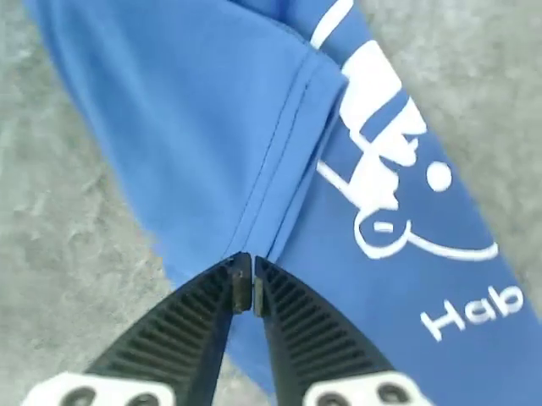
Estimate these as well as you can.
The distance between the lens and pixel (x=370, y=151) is 16.0 cm.
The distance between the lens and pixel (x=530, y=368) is 20.1 cm.
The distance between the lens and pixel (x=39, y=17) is 14.1 cm.
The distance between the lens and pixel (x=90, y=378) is 7.4 cm.
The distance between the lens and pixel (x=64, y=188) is 17.1 cm.
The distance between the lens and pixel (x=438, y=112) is 15.8 cm.
